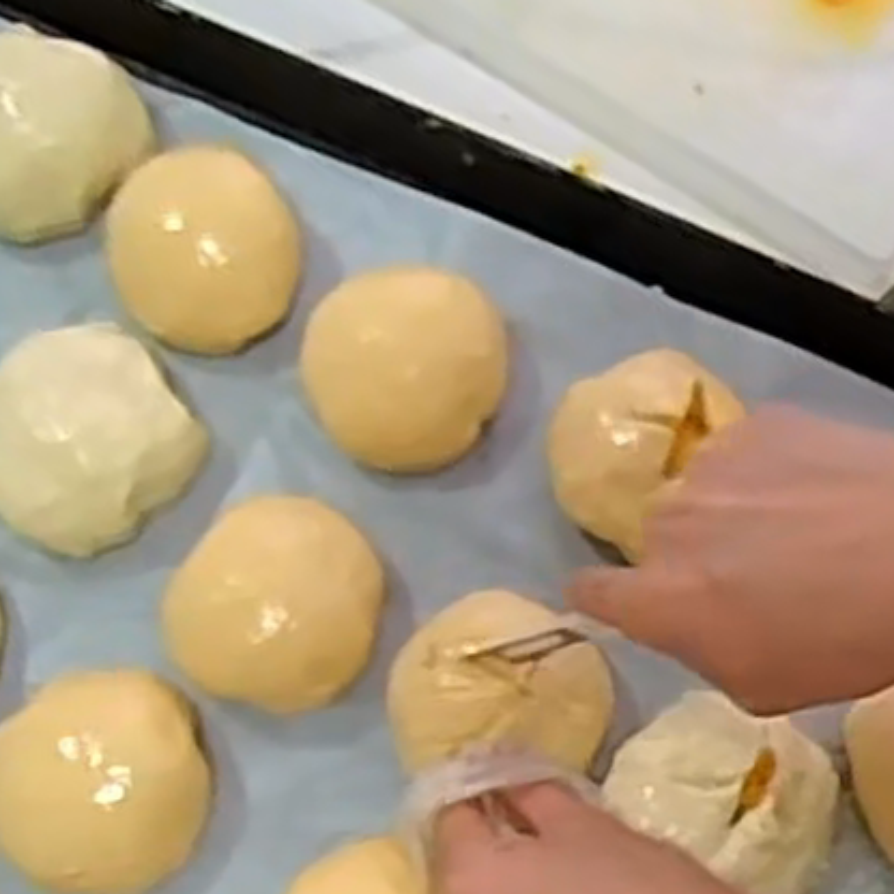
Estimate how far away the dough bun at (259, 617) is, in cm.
53.6
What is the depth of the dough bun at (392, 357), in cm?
55.4
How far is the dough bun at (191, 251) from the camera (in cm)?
56.3
